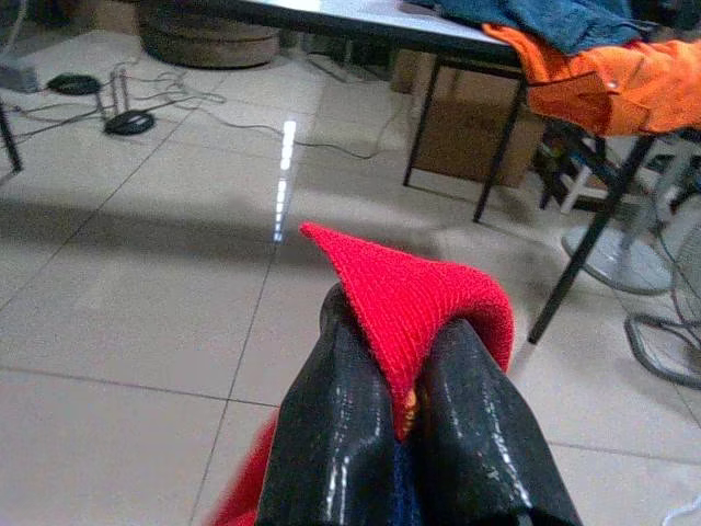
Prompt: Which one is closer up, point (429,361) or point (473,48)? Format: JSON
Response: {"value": "point (429,361)"}

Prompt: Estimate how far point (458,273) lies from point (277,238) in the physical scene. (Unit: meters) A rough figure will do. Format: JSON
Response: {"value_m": 1.16}

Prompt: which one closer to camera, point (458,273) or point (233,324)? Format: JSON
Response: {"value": "point (458,273)"}

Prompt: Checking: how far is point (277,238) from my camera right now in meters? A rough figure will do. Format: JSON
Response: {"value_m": 1.22}

